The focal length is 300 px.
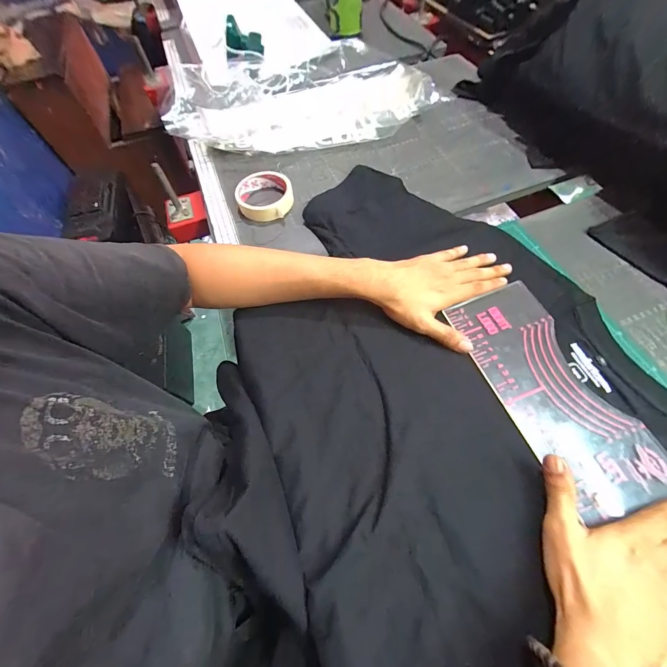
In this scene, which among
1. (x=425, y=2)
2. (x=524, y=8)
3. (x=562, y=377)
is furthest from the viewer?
(x=425, y=2)

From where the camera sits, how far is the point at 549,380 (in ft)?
1.097

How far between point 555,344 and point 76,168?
6.107ft

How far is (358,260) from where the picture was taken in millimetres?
367

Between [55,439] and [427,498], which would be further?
[427,498]

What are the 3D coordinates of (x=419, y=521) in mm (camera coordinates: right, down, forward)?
(81, 177, 279)

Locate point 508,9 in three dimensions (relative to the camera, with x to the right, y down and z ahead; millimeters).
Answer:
(402, -743, 682)

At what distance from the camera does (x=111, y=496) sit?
21.4 cm

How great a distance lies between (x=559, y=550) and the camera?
24.6cm

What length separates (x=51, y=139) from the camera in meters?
1.223

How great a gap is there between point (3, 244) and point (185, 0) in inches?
49.60

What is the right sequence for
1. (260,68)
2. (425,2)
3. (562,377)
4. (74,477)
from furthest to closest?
(425,2), (260,68), (562,377), (74,477)

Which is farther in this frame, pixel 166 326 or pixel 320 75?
pixel 166 326

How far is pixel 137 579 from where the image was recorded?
204 millimetres

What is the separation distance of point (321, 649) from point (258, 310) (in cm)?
34.1

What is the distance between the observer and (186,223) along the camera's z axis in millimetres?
520

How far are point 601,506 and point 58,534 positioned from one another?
1.403 feet

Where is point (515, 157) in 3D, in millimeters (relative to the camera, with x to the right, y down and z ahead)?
(317, -306, 517)

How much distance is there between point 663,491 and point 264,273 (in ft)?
1.513

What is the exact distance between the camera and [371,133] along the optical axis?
590 millimetres

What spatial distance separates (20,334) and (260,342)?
0.213 m

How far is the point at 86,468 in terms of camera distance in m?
0.206
